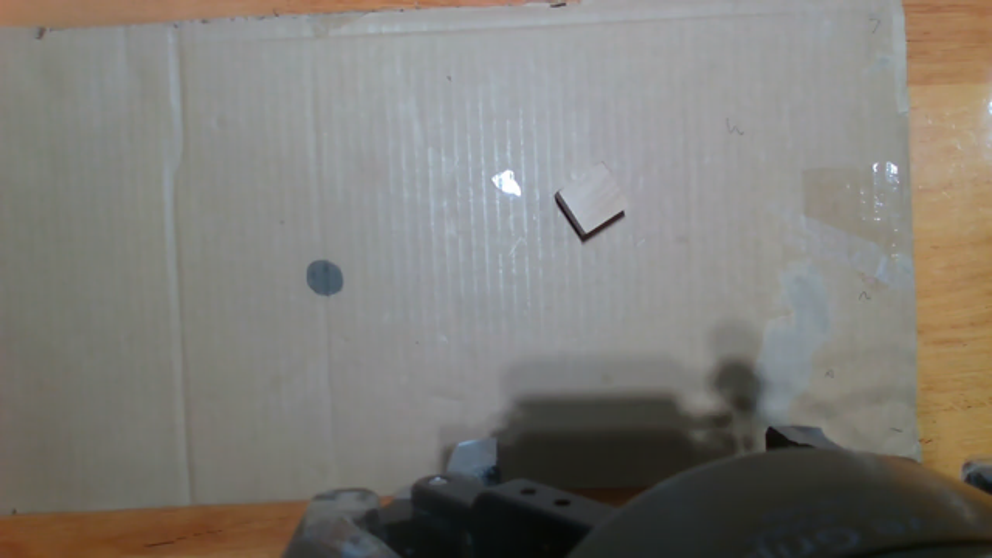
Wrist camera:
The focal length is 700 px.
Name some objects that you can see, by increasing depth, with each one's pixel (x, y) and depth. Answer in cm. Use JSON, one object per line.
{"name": "wooden square block", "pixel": [595, 200], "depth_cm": 38.8}
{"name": "beige cardboard sheet", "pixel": [272, 259], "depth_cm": 41.8}

